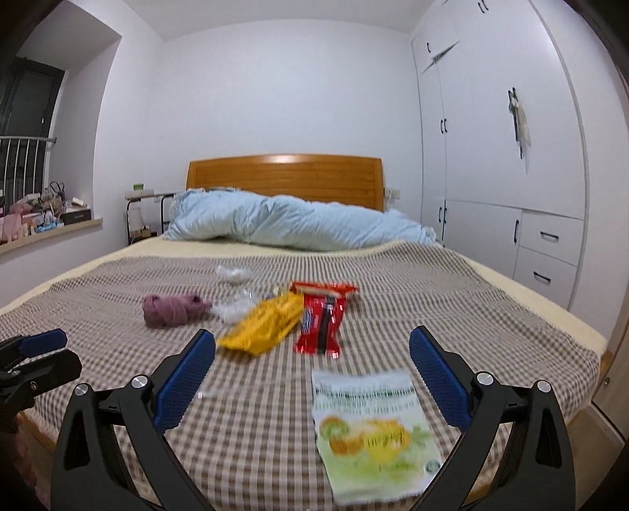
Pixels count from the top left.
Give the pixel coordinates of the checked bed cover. [471, 314]
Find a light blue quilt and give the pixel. [290, 222]
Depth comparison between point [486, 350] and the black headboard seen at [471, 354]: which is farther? not in view
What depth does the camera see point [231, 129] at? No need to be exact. 75 in
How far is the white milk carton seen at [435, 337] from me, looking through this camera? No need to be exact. not in frame
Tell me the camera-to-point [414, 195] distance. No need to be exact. 83 in
